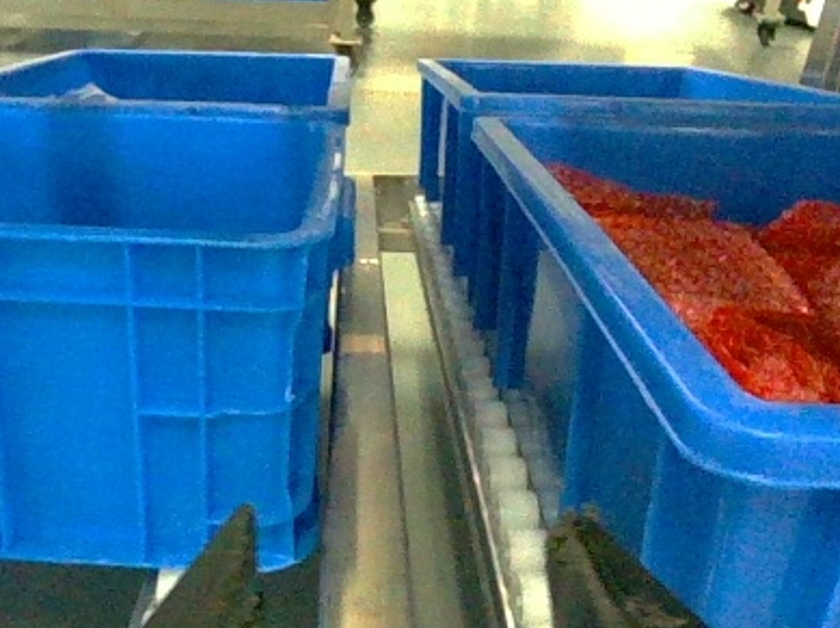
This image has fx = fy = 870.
Please say distance from gripper finger tip until the box at (828, 534). (in inches) Answer in a sentence.
The distance separating the box at (828, 534) from the fingertips is 6.9 inches.

